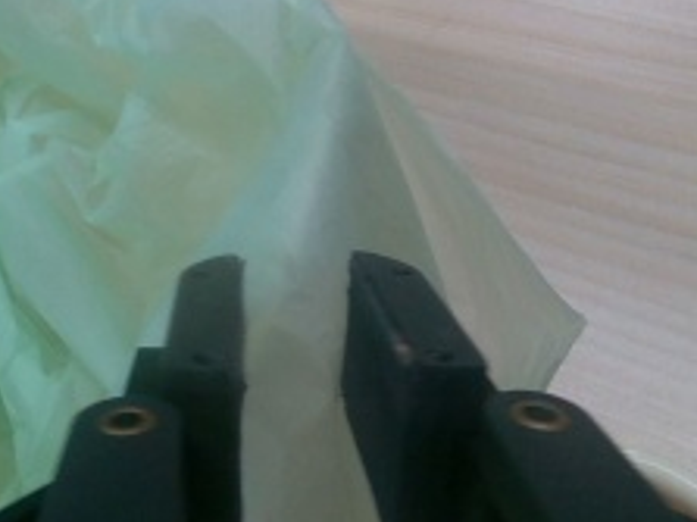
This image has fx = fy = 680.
Taking pixel [232, 457] as the reference, pixel [10, 85] is farther away by 109mm.
The z-distance from the camera to pixel [260, 14] is 124mm.
The range from the camera to pixel [57, 251] is 169mm.
The depth of pixel [76, 336] minus the depth of pixel [476, 507] comes out to 88mm.
The distance between the lens and pixel [210, 301] is 85mm.
Measured point to point, pixel [232, 457] and pixel [57, 251] are 118mm apart.
